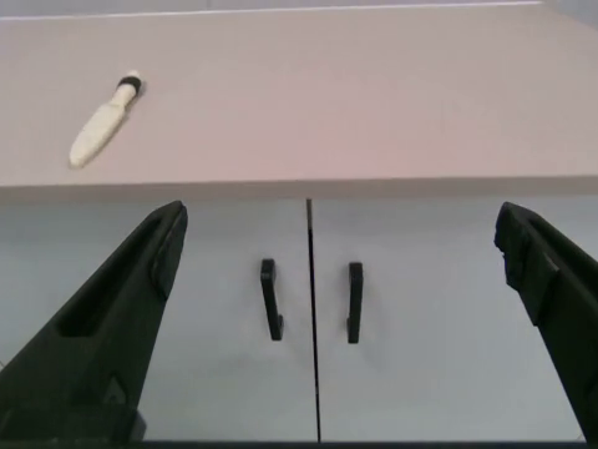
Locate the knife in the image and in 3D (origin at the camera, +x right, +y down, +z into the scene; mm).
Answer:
(106, 119), at (-166, -91, 355)

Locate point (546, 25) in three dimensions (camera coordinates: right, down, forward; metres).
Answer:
(0.343, -0.276, 0.547)

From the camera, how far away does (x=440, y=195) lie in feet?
0.931

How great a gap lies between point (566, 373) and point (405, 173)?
20.7 cm

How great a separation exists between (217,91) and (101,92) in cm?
12.0

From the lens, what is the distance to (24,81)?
0.455 metres

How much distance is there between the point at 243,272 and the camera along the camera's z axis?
0.350 metres

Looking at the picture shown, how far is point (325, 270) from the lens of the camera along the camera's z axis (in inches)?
13.65

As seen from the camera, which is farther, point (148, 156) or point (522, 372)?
point (522, 372)

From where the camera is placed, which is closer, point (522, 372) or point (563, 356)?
point (563, 356)

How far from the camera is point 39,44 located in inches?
22.02

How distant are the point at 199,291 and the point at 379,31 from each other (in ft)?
1.378

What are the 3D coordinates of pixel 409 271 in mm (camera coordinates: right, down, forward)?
(93, 40, 343)

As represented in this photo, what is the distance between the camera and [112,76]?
453 millimetres

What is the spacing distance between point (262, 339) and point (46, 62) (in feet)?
1.376

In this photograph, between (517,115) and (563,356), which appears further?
(517,115)

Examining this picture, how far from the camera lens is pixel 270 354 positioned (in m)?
0.435

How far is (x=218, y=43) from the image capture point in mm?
535
